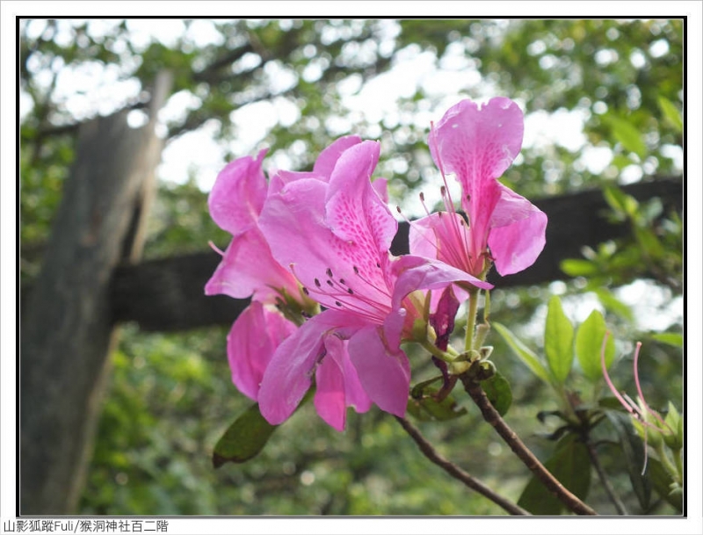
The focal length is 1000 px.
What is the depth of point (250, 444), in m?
0.364
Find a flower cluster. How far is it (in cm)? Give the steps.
Pixel: (356, 270)
Edge pixels: (229, 362), (522, 133)
Size in the image = √((522 - 229)² + (362 - 133)²) = 372 px
True size ≈ 11.5 cm
Distance from the camera = focal length · true size / size in the image = 1000 · 11.5 / 372 = 30.9 cm
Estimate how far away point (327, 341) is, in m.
0.301
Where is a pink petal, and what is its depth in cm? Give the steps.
Pixel: (479, 154)
Edge pixels: (474, 247), (484, 104)
Size in the image = √((484 - 474)² + (247 - 104)²) = 143 px
True size ≈ 4.4 cm
Distance from the camera = focal length · true size / size in the image = 1000 · 4.4 / 143 = 30.8 cm
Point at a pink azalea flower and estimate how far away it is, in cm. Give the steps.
Pixel: (348, 292)
Edge pixels: (340, 429), (351, 147)
Size in the image = √((351 - 340)² + (429 - 147)²) = 282 px
True size ≈ 8.5 cm
Distance from the camera = focal length · true size / size in the image = 1000 · 8.5 / 282 = 30.1 cm
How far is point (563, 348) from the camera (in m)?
0.386
